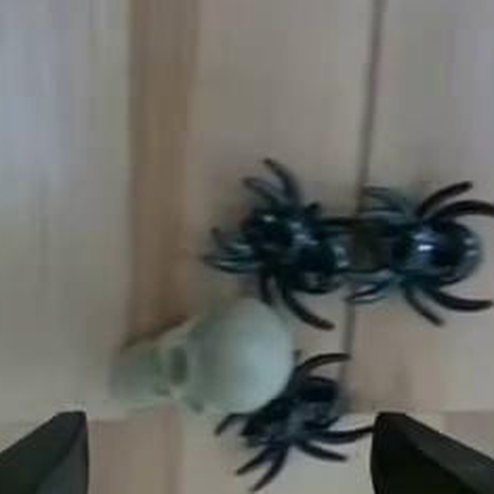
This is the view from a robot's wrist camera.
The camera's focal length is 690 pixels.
What gripper opening do I need for the pale skull located at column 213, row 368?
(A) 0.03 m
(B) 0.02 m
-> (B) 0.02 m
